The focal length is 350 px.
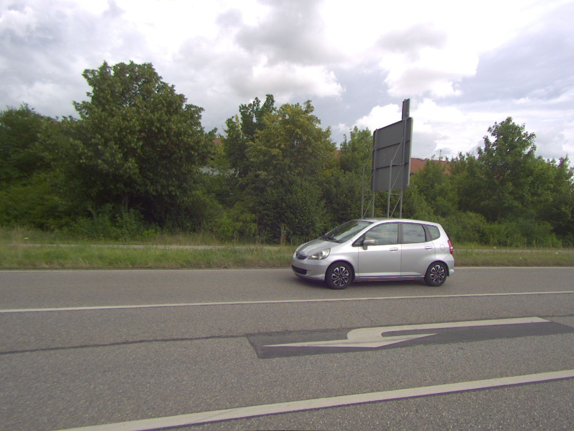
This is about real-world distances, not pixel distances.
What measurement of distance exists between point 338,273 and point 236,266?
2903mm

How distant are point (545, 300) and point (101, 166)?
15567 millimetres

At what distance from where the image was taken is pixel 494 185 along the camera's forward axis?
23.6 m

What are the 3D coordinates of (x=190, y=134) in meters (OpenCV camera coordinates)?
(-4.51, -3.64, 16.54)

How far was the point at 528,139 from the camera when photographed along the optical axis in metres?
23.9

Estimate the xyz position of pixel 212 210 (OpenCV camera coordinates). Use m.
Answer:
(-4.47, -0.29, 21.22)

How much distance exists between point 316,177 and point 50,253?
15319 mm

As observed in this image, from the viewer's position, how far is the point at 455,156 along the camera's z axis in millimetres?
28751

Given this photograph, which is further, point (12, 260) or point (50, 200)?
point (50, 200)

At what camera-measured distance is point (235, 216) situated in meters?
19.6

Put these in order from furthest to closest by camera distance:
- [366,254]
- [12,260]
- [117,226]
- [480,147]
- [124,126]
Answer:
[480,147] → [117,226] → [124,126] → [12,260] → [366,254]

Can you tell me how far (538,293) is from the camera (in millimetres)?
7285

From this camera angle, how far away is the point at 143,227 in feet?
53.9

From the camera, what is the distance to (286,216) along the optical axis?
1758 centimetres

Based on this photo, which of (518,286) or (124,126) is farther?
(124,126)

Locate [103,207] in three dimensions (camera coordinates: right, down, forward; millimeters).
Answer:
(-8239, -323, 15902)

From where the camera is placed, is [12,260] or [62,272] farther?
[12,260]

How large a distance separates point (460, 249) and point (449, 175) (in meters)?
22.0

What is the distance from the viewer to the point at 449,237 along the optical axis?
840 cm

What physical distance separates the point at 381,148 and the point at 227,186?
18.1m

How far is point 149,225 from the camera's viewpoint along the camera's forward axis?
18.6m

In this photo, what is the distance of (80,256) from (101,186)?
369 inches

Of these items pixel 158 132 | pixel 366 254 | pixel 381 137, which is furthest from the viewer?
pixel 158 132
